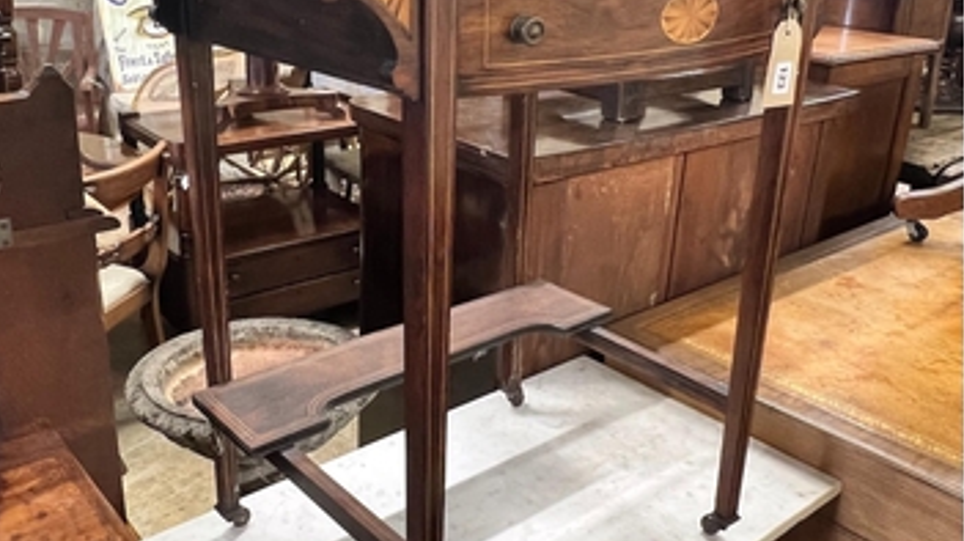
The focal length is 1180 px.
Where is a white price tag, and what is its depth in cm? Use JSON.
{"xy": [784, 64], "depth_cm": 117.3}
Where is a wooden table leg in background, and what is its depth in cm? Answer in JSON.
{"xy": [764, 262], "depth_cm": 128.3}
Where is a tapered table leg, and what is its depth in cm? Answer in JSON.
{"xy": [427, 336], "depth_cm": 99.1}
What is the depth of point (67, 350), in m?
1.185
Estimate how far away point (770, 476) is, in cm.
144.3
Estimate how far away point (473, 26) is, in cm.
94.4
